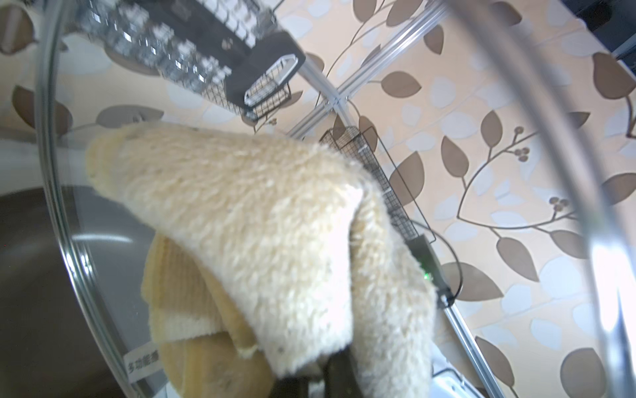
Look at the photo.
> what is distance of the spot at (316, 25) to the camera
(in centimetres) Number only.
48.5
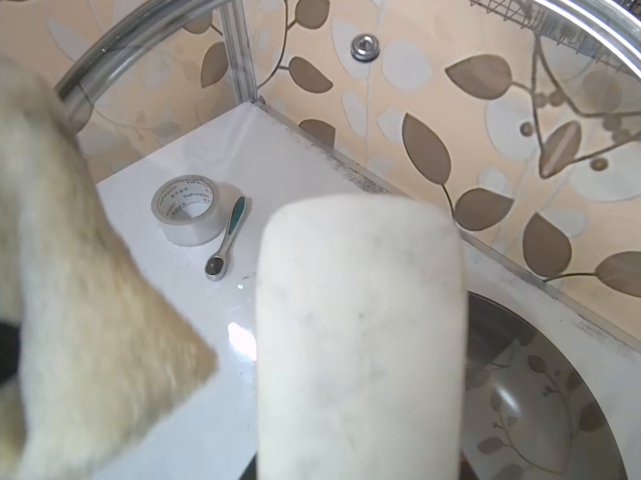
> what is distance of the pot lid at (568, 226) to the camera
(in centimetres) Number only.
44.5
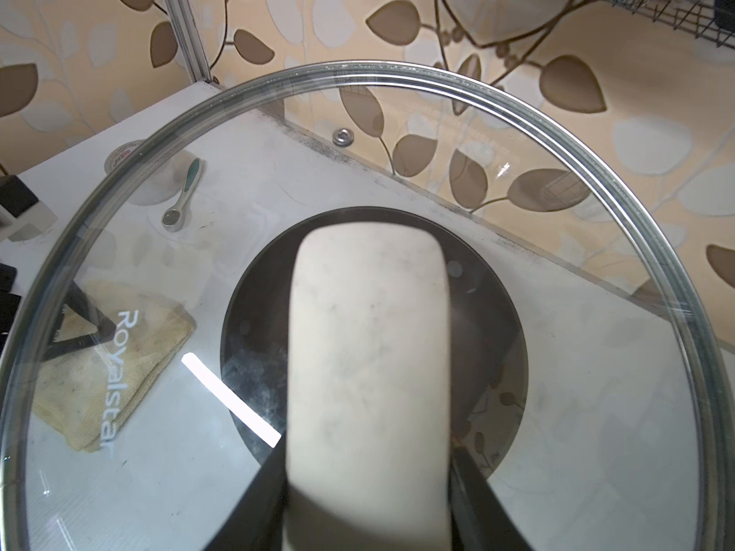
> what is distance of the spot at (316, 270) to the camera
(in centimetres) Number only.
7.5
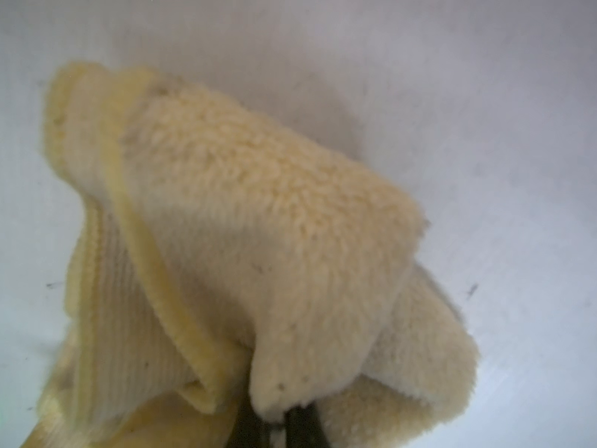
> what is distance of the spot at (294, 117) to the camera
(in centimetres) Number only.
6.3
